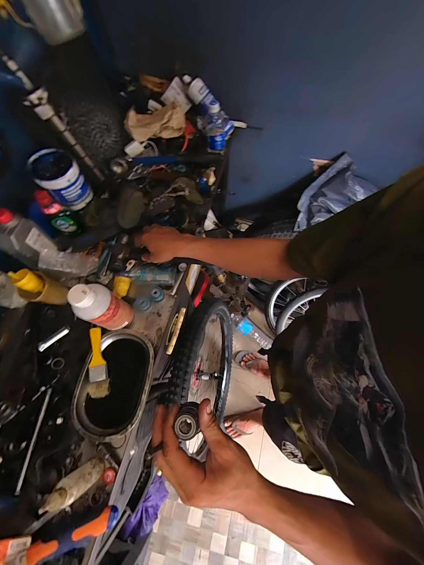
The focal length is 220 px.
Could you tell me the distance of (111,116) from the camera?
695 mm

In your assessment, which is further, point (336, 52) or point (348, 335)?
point (336, 52)

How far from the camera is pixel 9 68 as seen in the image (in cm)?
43.6

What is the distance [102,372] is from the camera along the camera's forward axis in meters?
0.519

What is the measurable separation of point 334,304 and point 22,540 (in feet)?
2.174

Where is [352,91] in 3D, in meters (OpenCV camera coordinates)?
(0.423, -0.574, 0.639)

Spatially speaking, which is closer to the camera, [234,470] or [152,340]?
[234,470]

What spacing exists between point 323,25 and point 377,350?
62.8cm

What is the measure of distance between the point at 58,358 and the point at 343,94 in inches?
42.70

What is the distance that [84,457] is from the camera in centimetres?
47.8

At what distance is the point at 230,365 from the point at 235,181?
1027 millimetres

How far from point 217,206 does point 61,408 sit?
43.03 inches

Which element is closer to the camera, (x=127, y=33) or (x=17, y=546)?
(x=17, y=546)

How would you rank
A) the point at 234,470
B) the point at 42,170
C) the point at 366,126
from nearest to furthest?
the point at 234,470, the point at 42,170, the point at 366,126

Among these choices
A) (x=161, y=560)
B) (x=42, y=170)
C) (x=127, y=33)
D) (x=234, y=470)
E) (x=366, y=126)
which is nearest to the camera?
(x=234, y=470)

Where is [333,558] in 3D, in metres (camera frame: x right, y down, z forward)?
(0.139, 0.313, 0.250)

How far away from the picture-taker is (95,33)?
2.251 ft

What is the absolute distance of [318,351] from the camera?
36.1 cm

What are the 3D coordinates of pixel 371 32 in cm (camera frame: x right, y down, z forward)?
(34.0, -53.3, 45.2)

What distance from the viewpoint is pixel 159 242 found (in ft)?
1.651

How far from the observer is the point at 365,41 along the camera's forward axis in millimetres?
479

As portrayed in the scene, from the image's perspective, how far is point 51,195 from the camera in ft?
1.857

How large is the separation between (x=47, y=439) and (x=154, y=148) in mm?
824
